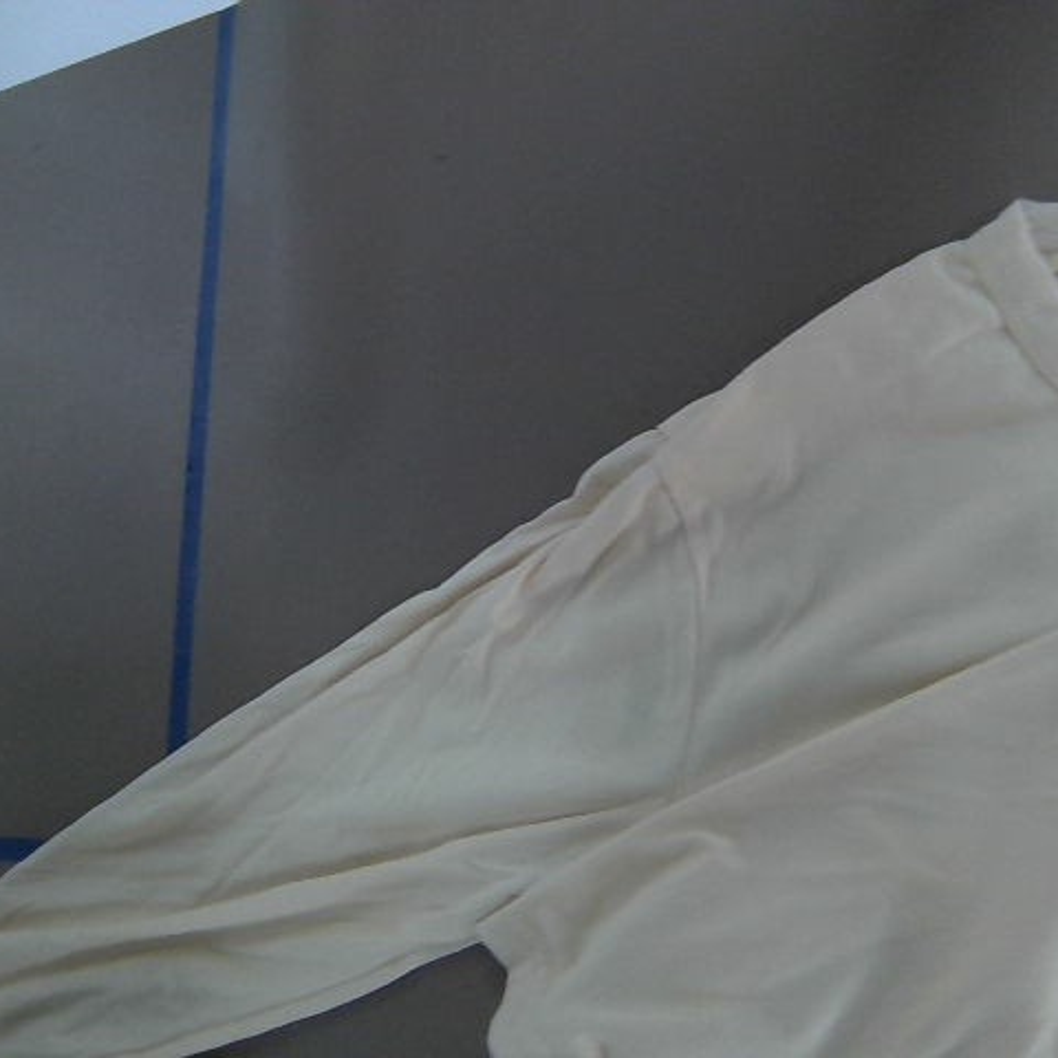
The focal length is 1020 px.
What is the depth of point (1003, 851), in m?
0.282
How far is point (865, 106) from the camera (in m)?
0.362
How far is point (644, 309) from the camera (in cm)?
38.0
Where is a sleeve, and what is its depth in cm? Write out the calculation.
Pixel: (327, 843)
Edges: (219, 721), (395, 977)
Size in pixels = sqrt((395 - 219)**2 + (977 - 721)**2) = 311 px
Actual size ~ 12.3 cm
Distance from the camera = focal length * actual size / size in pixels = 1020 * 12.3 / 311 = 40.3 cm
